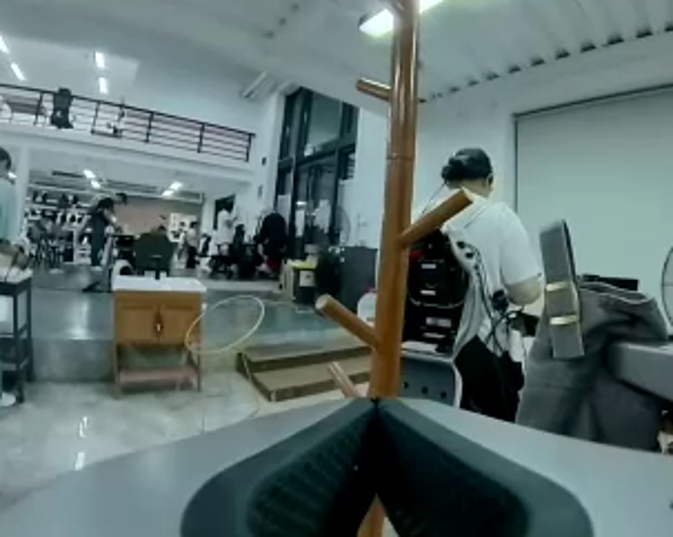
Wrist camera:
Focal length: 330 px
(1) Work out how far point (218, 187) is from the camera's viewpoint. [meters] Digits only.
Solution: 6.43
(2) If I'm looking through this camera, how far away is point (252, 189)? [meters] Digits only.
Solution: 6.51
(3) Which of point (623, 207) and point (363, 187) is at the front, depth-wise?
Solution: point (623, 207)
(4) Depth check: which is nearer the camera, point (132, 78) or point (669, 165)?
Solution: point (669, 165)
